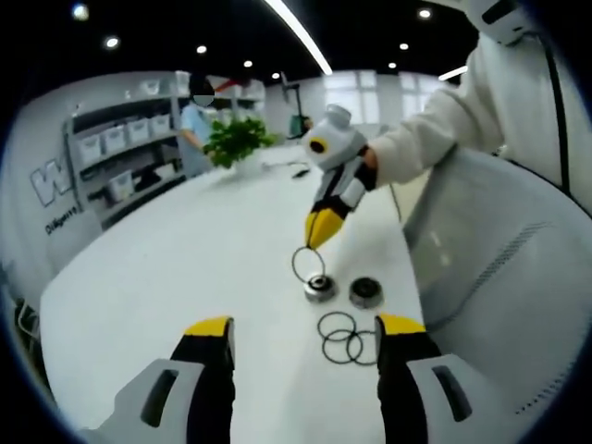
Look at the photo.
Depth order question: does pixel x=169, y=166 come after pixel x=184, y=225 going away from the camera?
Yep.
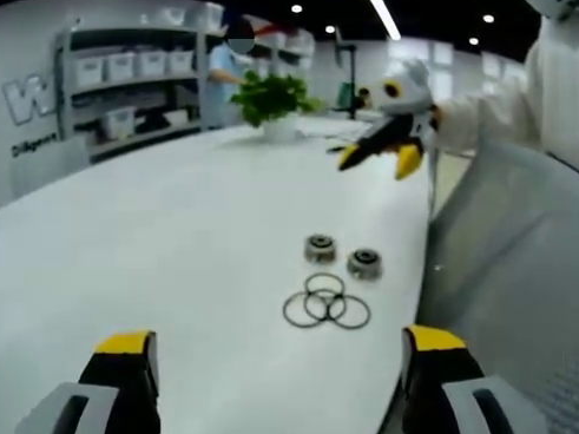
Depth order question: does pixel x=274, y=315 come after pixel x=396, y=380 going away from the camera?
Yep.
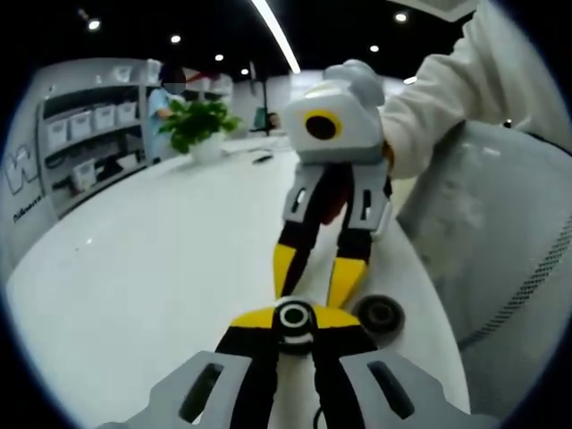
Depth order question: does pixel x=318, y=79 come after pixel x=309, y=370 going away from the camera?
Yep.
